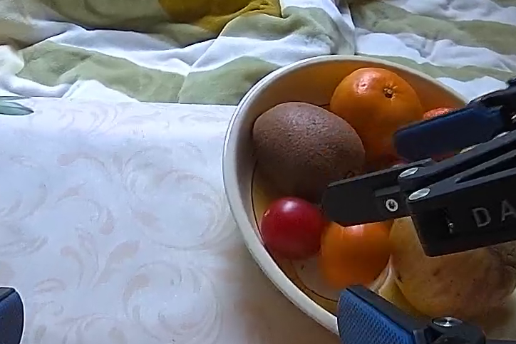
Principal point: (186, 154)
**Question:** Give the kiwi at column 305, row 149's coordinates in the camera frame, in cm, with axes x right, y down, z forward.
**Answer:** [6.3, -1.2, 26.3]

